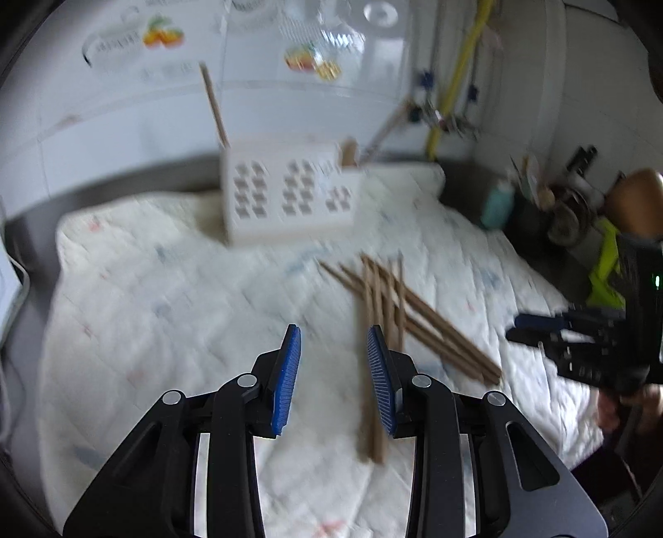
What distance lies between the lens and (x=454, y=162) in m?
0.561

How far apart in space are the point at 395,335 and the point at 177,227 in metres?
0.336

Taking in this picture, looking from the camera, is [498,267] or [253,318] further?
[498,267]

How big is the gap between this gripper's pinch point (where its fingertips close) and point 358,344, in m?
0.112

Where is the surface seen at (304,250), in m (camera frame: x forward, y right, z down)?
(0.346, -0.040, -0.023)

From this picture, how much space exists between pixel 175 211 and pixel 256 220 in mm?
135

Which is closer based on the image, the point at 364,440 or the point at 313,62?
the point at 364,440

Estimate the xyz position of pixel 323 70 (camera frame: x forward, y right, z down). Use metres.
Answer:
(0.326, -0.017, -0.323)

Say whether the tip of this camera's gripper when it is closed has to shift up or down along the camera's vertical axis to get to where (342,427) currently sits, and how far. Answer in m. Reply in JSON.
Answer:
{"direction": "down", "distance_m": 0.086}

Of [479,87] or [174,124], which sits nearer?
[174,124]

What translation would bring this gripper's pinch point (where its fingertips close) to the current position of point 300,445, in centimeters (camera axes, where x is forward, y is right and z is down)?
(2.0, -2.4, 9.3)

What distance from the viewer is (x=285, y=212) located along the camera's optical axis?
0.324m

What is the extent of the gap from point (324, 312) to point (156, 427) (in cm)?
21.5

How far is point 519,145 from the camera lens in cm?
46.9

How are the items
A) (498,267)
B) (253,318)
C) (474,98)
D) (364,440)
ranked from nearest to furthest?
1. (364,440)
2. (253,318)
3. (498,267)
4. (474,98)

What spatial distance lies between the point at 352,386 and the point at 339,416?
1.19 inches

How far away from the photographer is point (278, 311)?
9.97 inches

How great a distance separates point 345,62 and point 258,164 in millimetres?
257

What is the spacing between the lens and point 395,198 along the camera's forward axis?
51.1 cm

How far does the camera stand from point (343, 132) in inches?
16.41

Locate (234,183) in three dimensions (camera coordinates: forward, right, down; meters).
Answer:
(0.280, -0.120, -0.101)

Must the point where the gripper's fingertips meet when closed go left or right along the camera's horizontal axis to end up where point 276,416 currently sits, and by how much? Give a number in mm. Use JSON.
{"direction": "left", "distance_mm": 17}

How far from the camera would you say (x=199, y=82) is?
0.838ft

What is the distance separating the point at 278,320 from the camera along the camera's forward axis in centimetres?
24.5

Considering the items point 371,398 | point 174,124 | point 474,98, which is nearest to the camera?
point 371,398

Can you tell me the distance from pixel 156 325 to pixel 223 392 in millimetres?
205

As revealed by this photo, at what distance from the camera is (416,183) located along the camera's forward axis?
1.702 feet
